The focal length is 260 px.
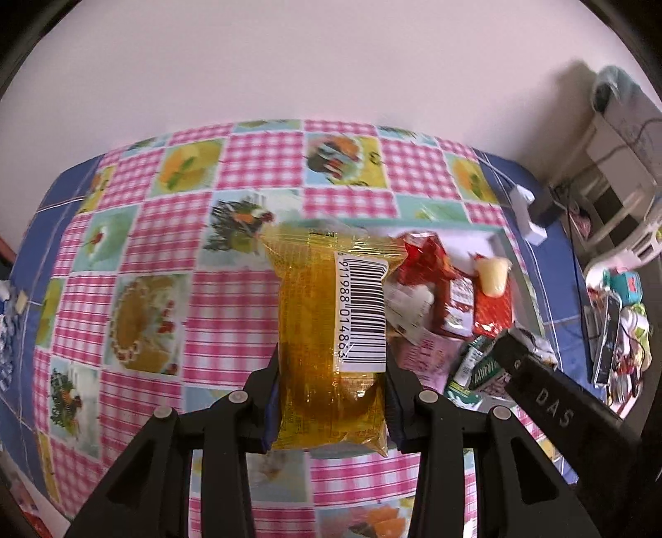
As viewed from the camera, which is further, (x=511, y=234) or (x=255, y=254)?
(x=511, y=234)

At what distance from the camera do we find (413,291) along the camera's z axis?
0.779 ft

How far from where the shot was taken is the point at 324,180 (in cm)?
32.8

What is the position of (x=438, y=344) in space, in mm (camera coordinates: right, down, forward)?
(99, 55, 212)

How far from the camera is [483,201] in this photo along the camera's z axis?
356 mm

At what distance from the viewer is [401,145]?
37.4cm

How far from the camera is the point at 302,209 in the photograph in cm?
30.6

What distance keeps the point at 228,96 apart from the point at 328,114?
0.592 ft

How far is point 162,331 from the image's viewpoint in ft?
0.739

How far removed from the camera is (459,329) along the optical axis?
0.752ft

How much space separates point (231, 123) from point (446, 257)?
0.410 meters

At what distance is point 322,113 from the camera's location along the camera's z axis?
37.3 centimetres

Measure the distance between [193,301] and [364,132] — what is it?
365 millimetres

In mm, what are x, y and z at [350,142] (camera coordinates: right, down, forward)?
(33, -226, 360)

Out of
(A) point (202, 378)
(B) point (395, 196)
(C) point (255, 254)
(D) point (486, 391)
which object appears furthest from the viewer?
(B) point (395, 196)

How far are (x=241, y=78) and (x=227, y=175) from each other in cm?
18.1

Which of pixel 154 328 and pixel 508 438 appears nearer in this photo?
pixel 508 438
